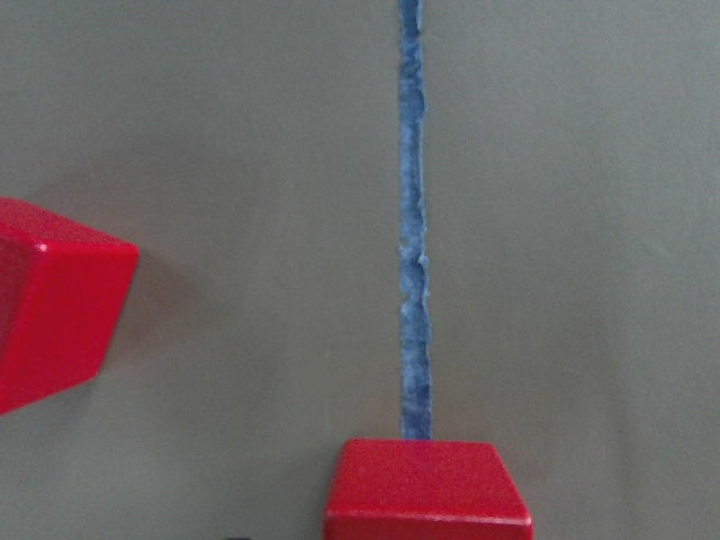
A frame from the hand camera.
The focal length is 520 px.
### what is distance of the point at (173, 150) to the camera
No need to be exact.
roughly 0.18 m

### Checking: how far is the point at (552, 336) from my camera right now? No need to be exact.
roughly 0.17 m

### depth of the point at (286, 439)
No need to be exact.
roughly 0.18 m

### depth from camera for the point at (398, 374)
No need to be exact.
roughly 0.17 m

### depth from camera for the point at (704, 114)
No need to be exact.
roughly 0.17 m

### Check whether the distance from the camera to the point at (555, 191) is below 0.3 m. (yes/no)
yes

